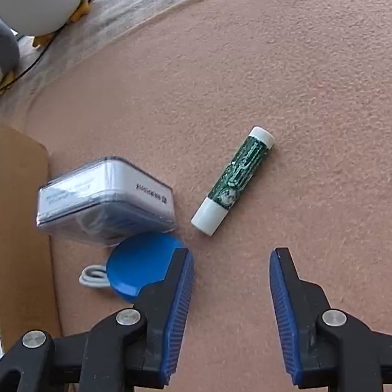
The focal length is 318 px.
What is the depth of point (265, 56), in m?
0.224
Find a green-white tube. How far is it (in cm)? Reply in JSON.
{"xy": [237, 178], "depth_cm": 18.5}
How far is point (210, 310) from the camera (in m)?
0.179
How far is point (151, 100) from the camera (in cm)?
24.7
